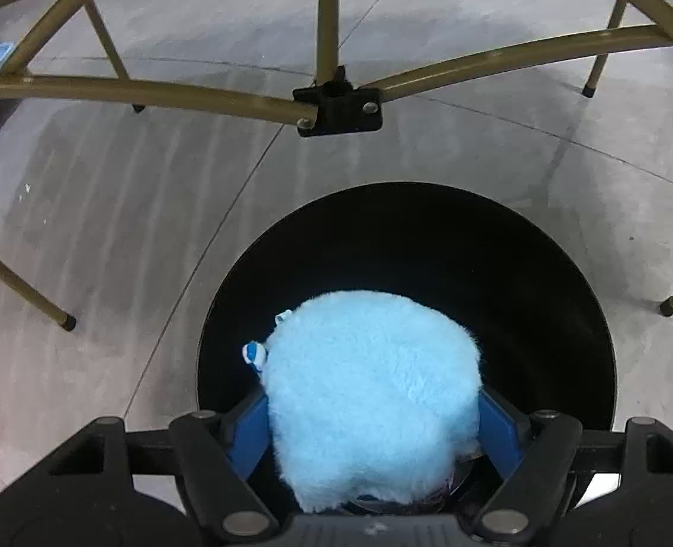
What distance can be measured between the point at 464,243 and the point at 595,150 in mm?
491

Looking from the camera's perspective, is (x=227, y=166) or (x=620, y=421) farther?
(x=227, y=166)

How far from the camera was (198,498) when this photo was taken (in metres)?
0.067

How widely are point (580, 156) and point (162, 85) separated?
2.015 ft

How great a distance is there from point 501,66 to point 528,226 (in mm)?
91

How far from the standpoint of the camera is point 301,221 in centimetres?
25.7

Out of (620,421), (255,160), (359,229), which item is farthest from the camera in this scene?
(255,160)

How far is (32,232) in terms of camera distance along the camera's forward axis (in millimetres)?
636

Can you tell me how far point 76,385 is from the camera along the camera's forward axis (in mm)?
507

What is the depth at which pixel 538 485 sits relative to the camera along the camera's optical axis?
0.066 meters

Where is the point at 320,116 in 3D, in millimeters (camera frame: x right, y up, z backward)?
(-10, 88, -237)

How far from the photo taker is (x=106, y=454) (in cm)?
7.9

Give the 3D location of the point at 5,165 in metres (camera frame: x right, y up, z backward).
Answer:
(-0.720, 0.234, -0.736)

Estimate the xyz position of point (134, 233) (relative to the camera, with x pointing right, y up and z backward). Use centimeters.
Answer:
(-29.9, 5.9, -60.4)

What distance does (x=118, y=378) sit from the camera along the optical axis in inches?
19.94

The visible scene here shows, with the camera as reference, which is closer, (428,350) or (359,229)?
(428,350)

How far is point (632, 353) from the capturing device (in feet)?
1.493

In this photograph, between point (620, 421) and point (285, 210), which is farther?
point (285, 210)

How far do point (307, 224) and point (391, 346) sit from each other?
13.7 centimetres

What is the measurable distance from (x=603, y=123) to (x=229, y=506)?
2.600ft

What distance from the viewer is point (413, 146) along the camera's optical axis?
626 millimetres

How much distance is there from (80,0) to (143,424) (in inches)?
18.00

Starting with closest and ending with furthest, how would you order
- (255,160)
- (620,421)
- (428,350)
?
(428,350), (620,421), (255,160)
